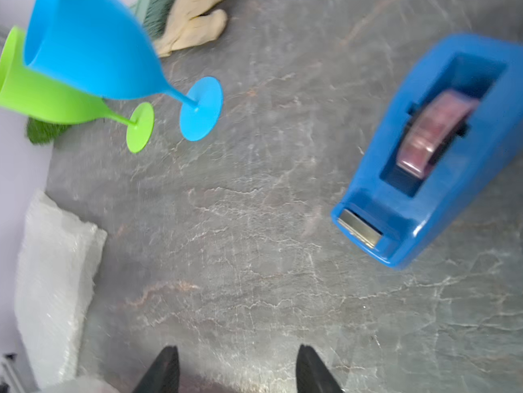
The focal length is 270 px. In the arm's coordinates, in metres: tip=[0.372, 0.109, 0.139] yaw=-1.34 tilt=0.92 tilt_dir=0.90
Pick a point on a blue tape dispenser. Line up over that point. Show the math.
Blue tape dispenser: pixel (445, 151)
Spot straight below the gripper: (350, 319)
Offset right in the image ≈ 0.065 m
Offset up in the image ≈ 0.086 m
Image right, in the arm's axes = (cos(yaw), sin(yaw)) = (cos(-1.34), sin(-1.34)) = (0.229, -0.973)
Image up, in the arm's axes = (-sin(yaw), cos(yaw)) = (0.973, 0.229)
Move = offset right × image right + offset up × image up = 0.065 × (0.229, -0.973) + 0.086 × (0.973, 0.229) = (0.099, -0.044) m
Goal = tip + move = (0.372, 0.109) + (0.099, -0.044) = (0.471, 0.065) m
Length of the move = √(0.099² + (-0.044)²) = 0.108 m
Already lined up (within 0.02 m)? 0.108 ≥ 0.02, so no
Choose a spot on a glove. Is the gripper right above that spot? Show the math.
Glove: pixel (197, 20)
Spot straight below the gripper: (350, 319)
Offset right in the image ≈ -0.159 m
Offset up in the image ≈ 0.323 m
Image right, in the arm's axes = (cos(yaw), sin(yaw)) = (cos(-1.34), sin(-1.34)) = (0.229, -0.973)
Image up, in the arm's axes = (-sin(yaw), cos(yaw)) = (0.973, 0.229)
Move = offset right × image right + offset up × image up = -0.159 × (0.229, -0.973) + 0.323 × (0.973, 0.229) = (0.278, 0.229) m
Goal = tip + move = (0.372, 0.109) + (0.278, 0.229) = (0.650, 0.338) m
Length of the move = √(0.278² + 0.229²) = 0.360 m
Lined up (within 0.02 m)? 0.360 ≥ 0.02, so no
